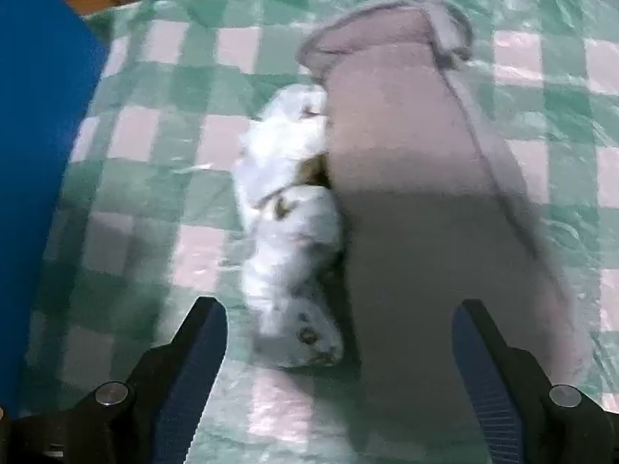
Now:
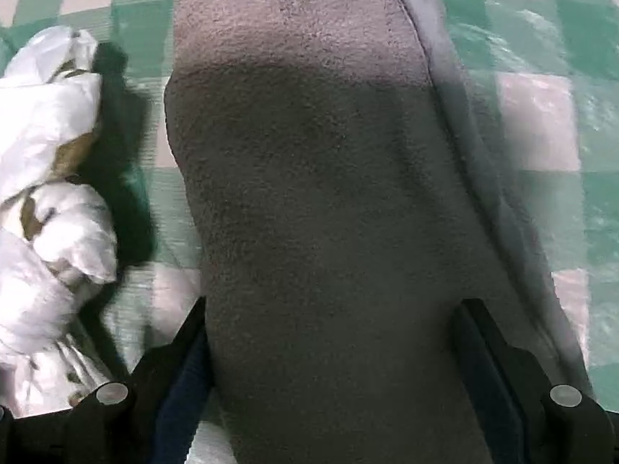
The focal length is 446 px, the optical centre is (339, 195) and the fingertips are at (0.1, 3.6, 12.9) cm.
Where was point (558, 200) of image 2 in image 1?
out of view
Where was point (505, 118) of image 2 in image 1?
[599, 175]
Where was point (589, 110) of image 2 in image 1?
out of view
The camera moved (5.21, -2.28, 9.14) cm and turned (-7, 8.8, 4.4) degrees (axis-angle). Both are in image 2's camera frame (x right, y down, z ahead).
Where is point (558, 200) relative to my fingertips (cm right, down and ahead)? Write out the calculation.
In image 1: out of view, so can't triangulate
Estimated depth: about 13.9 cm
Right of the camera: about 7.4 cm
Down from the camera: about 0.2 cm
From the fingertips = (right, down, depth) - fingertips = (7.4, 0.2, 13.9) - (0.1, 3.6, 12.9) = (7.3, -3.4, 1.0) cm
Would closing now pinch that exact spot? no
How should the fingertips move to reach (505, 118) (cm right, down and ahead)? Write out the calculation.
In image 1: (599, 175)
Lens distortion: too large to triangulate
Estimated depth: about 14.5 cm
Right of the camera: about 5.7 cm
Down from the camera: about -2.7 cm
From the fingertips = (right, down, depth) - fingertips = (5.7, -2.7, 14.5) - (0.1, 3.6, 12.9) = (5.6, -6.3, 1.6) cm
Would closing now pinch that exact spot? no
